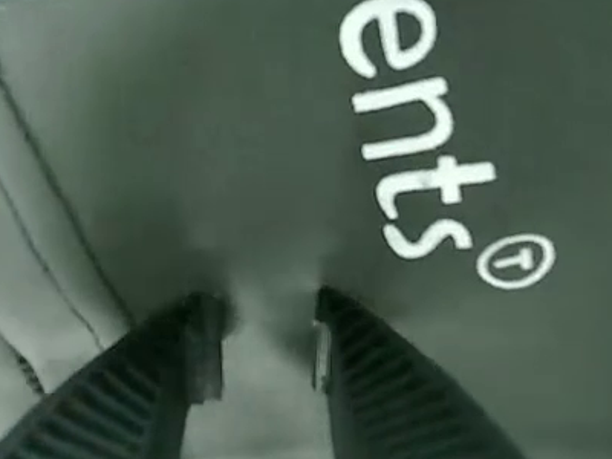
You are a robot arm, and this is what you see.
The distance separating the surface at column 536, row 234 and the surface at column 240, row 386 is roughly 5.6 centimetres.
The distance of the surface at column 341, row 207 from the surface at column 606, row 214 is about 4.2 centimetres.
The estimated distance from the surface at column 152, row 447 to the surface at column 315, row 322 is 3.5 centimetres.
